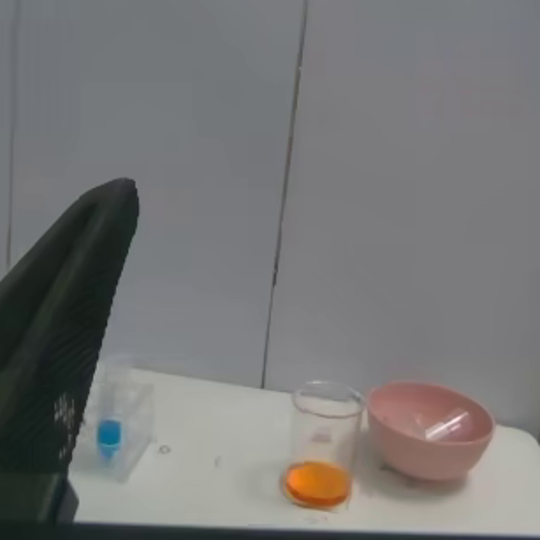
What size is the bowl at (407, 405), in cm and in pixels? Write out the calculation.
Actual size ≈ 14.2 cm
Edges: (370, 431), (493, 431)
Size in the image = 493 − 370 = 123 px
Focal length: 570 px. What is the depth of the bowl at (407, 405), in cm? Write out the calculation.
Distance = focal length × actual size ÷ size in the image = 570 × 14.2 ÷ 123 = 65.8 cm
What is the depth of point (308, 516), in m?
0.570
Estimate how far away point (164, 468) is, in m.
0.621
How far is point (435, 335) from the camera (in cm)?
79.3
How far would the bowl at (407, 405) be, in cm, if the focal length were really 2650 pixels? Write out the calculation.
Distance = focal length × actual size ÷ size in the image = 2650 × 14.2 ÷ 123 = 305.9 cm
